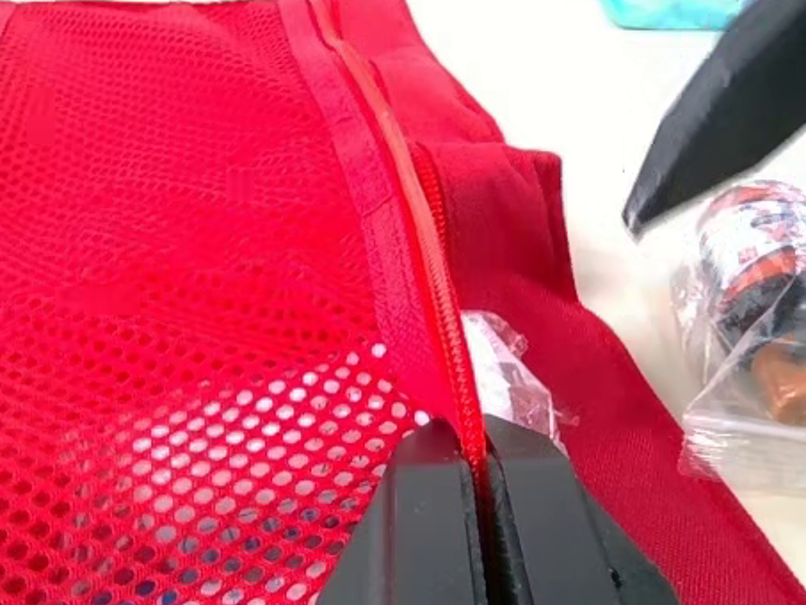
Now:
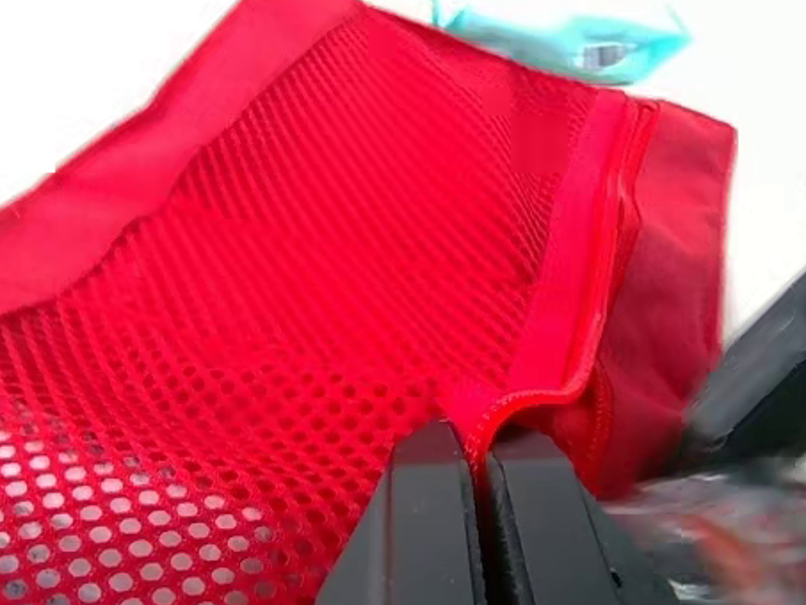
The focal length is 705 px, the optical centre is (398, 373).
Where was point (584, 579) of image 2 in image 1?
on the gripper
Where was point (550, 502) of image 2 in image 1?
on the gripper
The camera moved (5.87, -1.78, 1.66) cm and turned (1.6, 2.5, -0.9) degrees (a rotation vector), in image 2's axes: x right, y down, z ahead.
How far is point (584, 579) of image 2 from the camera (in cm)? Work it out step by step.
Same point in image 1: it moves with the camera, so can't triangulate
Estimated depth ≈ 6.2 cm
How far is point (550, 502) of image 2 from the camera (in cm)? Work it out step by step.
Same point in image 1: it moves with the camera, so can't triangulate
Estimated depth ≈ 7.0 cm
